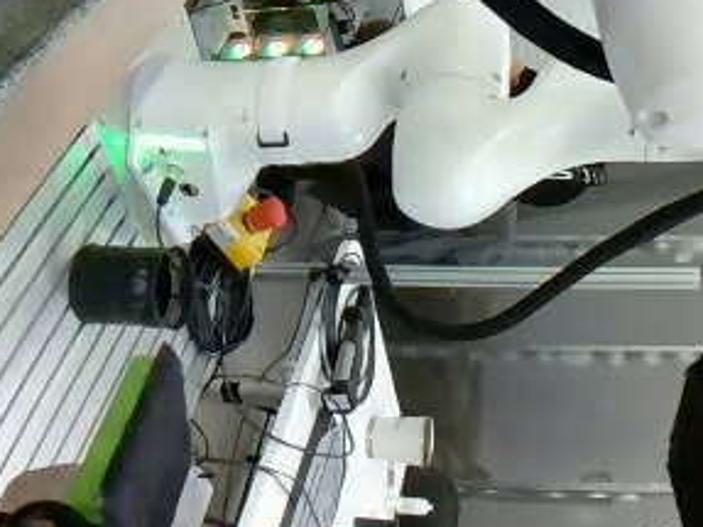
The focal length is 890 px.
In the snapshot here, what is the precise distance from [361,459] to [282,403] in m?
0.296

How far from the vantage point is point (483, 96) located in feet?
2.663

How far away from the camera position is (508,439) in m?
3.172

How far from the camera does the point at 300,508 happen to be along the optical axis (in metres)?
1.183

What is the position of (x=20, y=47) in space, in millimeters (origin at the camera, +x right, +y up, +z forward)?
(-186, 116, 463)

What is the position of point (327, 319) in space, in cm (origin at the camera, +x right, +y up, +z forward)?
(-3.4, -8.0, 125.1)

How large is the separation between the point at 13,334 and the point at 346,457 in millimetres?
679

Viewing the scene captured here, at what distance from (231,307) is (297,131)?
1.141ft

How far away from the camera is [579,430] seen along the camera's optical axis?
315.4 centimetres

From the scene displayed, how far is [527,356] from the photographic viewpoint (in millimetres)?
3375

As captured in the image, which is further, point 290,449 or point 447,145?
point 290,449

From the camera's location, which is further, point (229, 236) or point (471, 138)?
point (229, 236)

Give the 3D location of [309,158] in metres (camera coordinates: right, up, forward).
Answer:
(-0.043, 0.107, 0.903)

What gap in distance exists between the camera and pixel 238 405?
116.9 cm

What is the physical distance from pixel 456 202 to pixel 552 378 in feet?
8.572

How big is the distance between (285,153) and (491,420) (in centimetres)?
249.4

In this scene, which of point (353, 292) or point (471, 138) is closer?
point (471, 138)

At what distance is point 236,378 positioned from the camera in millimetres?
1179

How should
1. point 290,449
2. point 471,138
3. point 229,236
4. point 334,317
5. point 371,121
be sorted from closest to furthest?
point 471,138, point 371,121, point 229,236, point 290,449, point 334,317

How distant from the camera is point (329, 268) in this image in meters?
1.268

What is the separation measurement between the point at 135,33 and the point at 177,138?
0.782 ft

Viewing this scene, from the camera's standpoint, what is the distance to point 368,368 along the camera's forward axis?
4.546ft

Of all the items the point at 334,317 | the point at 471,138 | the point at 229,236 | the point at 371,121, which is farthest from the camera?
the point at 334,317
